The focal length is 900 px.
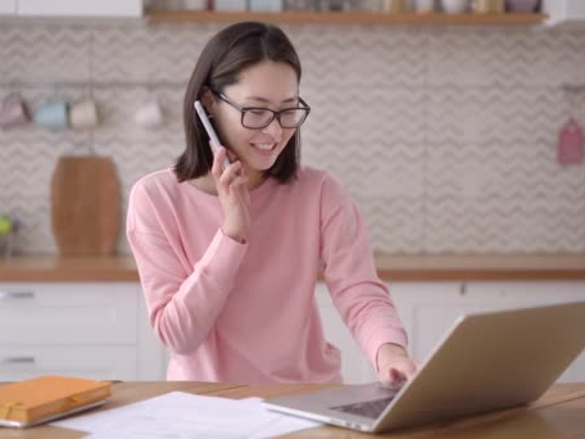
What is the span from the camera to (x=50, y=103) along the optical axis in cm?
346

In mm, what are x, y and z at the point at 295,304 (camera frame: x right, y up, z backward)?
(6, -167, -1757)

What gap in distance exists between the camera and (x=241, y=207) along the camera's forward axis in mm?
1603

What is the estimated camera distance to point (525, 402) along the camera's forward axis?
129 centimetres

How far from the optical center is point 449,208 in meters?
3.57

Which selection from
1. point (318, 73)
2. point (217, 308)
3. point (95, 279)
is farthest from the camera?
point (318, 73)

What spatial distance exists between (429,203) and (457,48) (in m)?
0.62

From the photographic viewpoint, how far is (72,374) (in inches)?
116

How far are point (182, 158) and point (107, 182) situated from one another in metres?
1.77

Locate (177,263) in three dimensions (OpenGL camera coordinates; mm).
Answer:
(-220, -85, -1721)

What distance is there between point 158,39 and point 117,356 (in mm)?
1264

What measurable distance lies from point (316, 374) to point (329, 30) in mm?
2025

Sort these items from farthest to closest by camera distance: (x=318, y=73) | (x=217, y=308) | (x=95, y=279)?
(x=318, y=73) → (x=95, y=279) → (x=217, y=308)

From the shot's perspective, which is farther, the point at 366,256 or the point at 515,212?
the point at 515,212

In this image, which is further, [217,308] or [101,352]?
[101,352]

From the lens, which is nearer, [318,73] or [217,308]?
[217,308]

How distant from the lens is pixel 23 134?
138 inches

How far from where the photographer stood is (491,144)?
3.56 meters

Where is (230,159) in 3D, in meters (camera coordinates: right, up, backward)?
(-0.12, 0.12, -1.74)

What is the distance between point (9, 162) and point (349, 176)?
1.33 metres

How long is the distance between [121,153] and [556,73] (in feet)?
5.72

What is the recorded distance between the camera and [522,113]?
140 inches

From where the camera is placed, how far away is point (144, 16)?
320 centimetres
